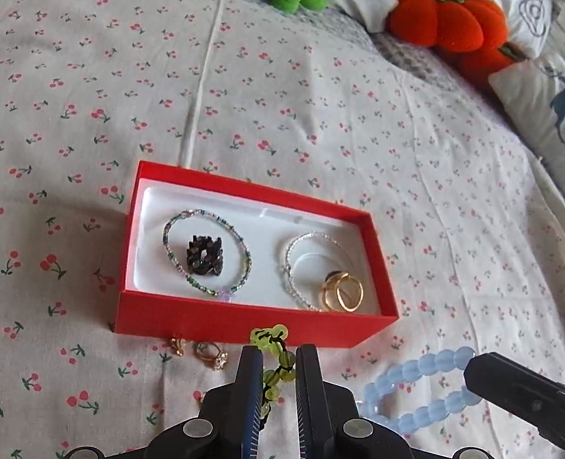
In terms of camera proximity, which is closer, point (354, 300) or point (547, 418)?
point (547, 418)

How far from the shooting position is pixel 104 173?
263mm

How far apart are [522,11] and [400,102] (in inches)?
32.11

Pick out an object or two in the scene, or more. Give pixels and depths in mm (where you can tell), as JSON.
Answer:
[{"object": "bed", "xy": [32, 116], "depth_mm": 260}, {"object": "green bead bracelet", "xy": [278, 369]}, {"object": "red box", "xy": [253, 324]}]

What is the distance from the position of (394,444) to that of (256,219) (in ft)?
0.675

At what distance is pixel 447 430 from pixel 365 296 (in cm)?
14.5

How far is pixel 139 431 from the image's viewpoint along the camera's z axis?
177mm

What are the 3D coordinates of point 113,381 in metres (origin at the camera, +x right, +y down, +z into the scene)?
(-0.100, 0.088, 0.188)

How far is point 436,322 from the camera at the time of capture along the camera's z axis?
1.054 feet

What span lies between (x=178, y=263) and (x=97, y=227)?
0.078 m

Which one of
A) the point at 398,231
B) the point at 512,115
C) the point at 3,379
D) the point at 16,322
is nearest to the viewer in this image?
the point at 3,379

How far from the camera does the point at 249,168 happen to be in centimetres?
33.1

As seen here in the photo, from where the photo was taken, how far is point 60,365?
6.96 inches

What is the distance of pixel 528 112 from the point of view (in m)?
0.705

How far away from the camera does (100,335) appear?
0.198m

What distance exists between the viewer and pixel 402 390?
0.264 m

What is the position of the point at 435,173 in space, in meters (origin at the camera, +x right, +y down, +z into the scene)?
(0.216, -0.081, 0.488)

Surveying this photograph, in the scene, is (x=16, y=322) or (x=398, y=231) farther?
(x=398, y=231)
